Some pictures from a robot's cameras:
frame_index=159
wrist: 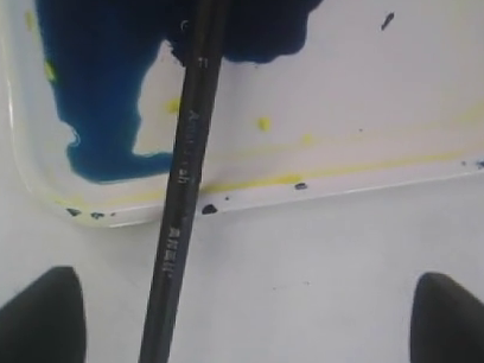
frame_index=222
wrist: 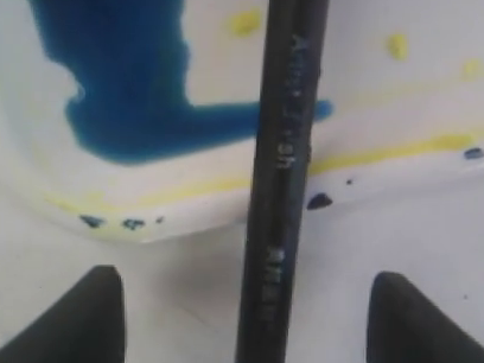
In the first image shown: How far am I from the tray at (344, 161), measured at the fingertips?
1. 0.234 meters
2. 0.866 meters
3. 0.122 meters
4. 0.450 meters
3
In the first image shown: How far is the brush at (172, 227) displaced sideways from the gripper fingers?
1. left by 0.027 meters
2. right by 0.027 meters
1
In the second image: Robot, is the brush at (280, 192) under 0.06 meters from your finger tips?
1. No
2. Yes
2
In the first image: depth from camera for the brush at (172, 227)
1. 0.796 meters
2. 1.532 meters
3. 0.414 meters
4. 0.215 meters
4
